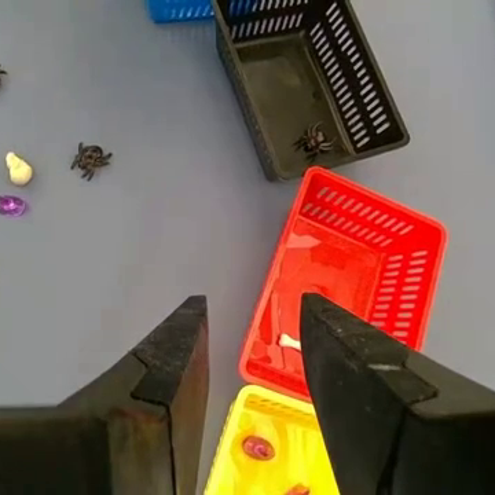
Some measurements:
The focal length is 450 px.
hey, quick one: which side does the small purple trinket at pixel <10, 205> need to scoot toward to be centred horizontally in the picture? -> Right.
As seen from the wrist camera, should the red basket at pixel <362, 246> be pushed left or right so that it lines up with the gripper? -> Left.
